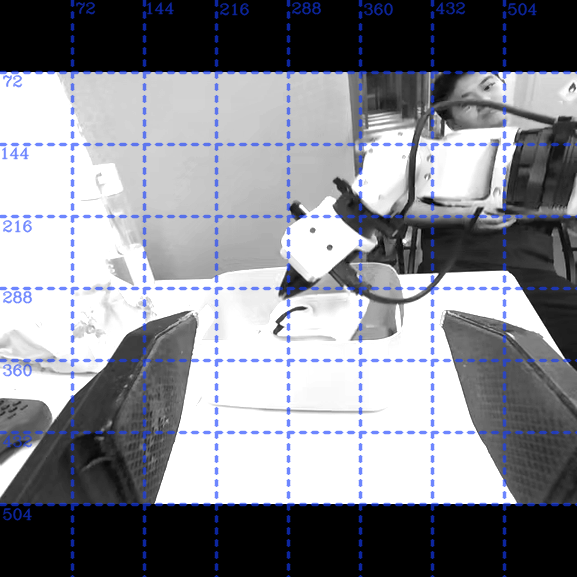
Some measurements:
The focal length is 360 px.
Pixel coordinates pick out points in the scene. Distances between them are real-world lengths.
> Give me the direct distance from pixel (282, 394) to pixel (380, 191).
8.3 inches
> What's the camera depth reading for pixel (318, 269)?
11.0 inches
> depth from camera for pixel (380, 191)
11.6 inches
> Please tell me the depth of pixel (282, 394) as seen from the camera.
13.8 inches
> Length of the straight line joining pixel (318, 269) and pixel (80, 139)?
27.0 inches
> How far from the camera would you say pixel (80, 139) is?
28.2 inches
